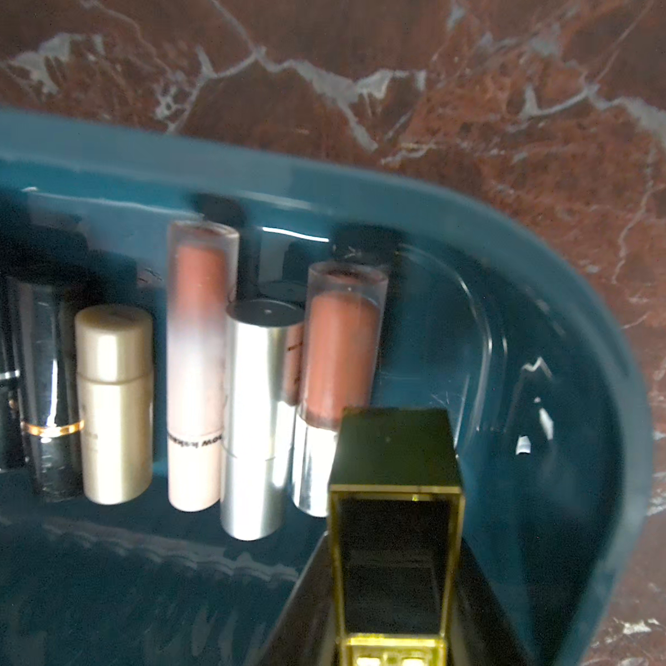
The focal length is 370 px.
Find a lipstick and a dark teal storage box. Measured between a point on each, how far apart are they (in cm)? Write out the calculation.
Lipstick: at (203, 243), depth ≈ 10.4 cm
Dark teal storage box: at (4, 579), depth ≈ 14.6 cm
Difference in the image plane ≈ 15.0 cm
Depth difference = 14.6 − 10.4 = 4.2 cm
Straight-line distance = √(difference in the image plane² + depth difference²) = √(15.0² + 4.2²) = 15.6 cm
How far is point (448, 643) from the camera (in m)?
0.076
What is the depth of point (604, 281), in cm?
11.6
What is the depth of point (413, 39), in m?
0.098
